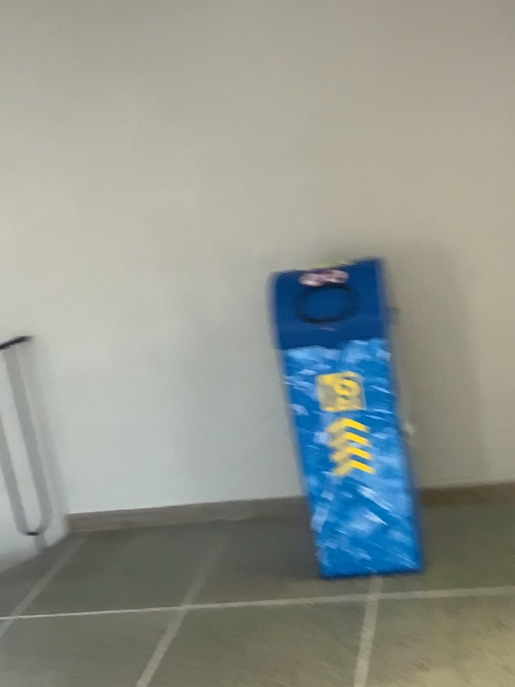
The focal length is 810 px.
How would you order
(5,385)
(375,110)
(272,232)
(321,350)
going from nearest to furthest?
(321,350), (375,110), (272,232), (5,385)

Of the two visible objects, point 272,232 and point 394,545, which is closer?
point 394,545

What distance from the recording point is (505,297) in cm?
303

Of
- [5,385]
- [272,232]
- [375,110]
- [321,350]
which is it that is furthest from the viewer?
[5,385]

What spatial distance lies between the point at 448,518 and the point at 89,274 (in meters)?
1.76

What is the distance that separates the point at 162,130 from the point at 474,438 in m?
1.74

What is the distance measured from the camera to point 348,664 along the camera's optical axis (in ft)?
7.90

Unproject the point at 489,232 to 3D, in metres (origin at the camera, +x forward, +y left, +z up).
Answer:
(2.98, -0.87, 0.41)

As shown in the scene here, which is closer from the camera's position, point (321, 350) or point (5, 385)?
point (321, 350)

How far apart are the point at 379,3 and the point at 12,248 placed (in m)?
1.79

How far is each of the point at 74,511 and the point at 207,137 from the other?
1.80 m

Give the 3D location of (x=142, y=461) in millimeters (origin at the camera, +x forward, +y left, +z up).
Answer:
(3612, 501, -518)

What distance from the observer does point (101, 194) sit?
10.9 feet

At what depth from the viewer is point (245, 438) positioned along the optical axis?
3.46 metres

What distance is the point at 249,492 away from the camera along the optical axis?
3522mm

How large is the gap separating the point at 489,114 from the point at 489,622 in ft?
5.66

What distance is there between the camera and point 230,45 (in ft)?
9.98

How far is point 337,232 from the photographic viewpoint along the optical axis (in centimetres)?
313

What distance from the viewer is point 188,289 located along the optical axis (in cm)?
334

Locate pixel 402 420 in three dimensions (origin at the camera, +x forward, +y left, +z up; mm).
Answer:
(3274, -585, -308)

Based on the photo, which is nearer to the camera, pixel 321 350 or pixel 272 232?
pixel 321 350

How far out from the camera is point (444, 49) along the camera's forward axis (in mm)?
2850

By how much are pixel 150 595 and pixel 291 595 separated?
0.55 meters
